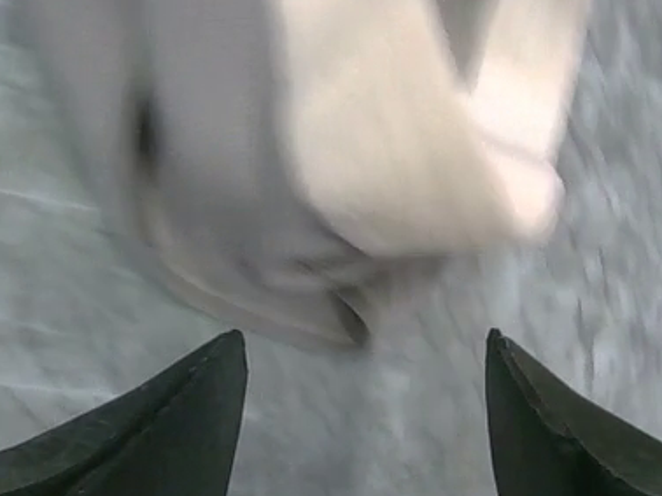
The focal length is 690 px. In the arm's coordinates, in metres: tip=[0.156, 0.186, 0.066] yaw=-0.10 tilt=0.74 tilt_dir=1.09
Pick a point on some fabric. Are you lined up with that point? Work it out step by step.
Fabric: pixel (370, 67)
Where the gripper would land if lowered straight down: (308, 289)
Gap right in the image ≈ 0.001 m
Gap up in the image ≈ 0.058 m
Image right, in the arm's axes = (cos(yaw), sin(yaw)) = (cos(-0.10), sin(-0.10)) = (0.995, -0.100)
Image up, in the arm's axes = (-sin(yaw), cos(yaw)) = (0.100, 0.995)
Move = gap right * image right + gap up * image up = 0.001 * (0.995, -0.100) + 0.058 * (0.100, 0.995) = (0.007, 0.058) m
Target = tip + move = (0.156, 0.186) + (0.007, 0.058) = (0.163, 0.244) m
Length of the move = sqrt(0.007^2 + 0.058^2) = 0.058 m
Lined up (within 0.02 m)? 0.058 >= 0.02, so no
